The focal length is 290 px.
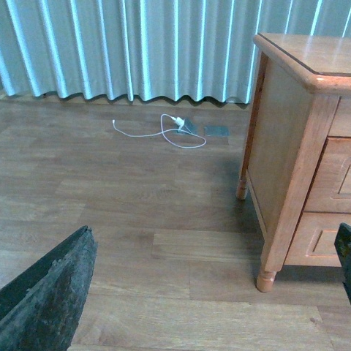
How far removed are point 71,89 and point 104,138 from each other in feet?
1.875

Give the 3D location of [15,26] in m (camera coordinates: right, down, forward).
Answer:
(-0.812, -0.757, 1.497)

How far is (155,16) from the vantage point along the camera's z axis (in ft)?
4.868

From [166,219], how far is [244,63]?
1.119 meters

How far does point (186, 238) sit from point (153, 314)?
0.247 meters

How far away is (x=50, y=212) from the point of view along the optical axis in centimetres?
92.3

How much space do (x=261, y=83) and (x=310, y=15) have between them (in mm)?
955

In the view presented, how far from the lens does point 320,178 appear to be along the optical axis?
0.480m

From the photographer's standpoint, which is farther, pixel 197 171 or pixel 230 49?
pixel 230 49

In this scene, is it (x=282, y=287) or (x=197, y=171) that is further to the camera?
(x=197, y=171)

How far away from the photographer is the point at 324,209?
51.5cm

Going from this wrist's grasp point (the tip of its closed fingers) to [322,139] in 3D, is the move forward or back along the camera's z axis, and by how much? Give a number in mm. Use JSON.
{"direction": "forward", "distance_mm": 338}

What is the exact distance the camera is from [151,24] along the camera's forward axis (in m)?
1.503

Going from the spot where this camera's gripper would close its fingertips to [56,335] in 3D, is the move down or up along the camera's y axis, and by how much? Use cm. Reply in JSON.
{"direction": "down", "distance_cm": 2.4}

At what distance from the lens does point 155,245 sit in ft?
2.667

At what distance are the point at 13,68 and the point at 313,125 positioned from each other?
1.763 metres

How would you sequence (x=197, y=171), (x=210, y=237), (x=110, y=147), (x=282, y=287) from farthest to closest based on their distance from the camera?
(x=110, y=147) → (x=197, y=171) → (x=210, y=237) → (x=282, y=287)

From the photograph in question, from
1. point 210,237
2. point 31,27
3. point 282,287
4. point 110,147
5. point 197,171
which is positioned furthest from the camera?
point 31,27

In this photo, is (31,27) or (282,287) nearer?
(282,287)

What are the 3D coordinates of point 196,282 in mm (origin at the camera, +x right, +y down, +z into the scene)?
(52, 262, 711)

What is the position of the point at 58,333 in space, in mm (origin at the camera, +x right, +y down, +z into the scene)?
(-32, 43, 80)

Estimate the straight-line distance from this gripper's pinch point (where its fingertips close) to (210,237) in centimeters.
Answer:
76.3

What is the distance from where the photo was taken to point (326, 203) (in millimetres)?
506

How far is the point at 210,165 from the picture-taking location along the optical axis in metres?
1.172

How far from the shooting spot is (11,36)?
1.569m

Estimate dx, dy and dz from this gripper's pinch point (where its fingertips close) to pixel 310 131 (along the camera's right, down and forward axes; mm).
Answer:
(190, -86, 332)

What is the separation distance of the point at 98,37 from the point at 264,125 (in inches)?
47.17
